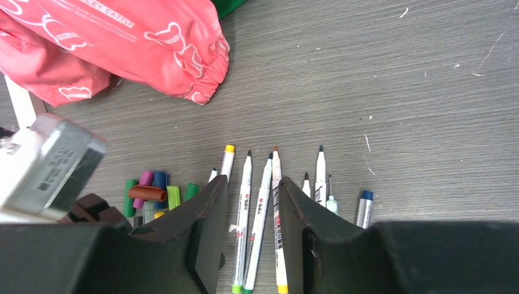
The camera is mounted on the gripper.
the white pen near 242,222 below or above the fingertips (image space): below
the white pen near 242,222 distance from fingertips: 0.12m
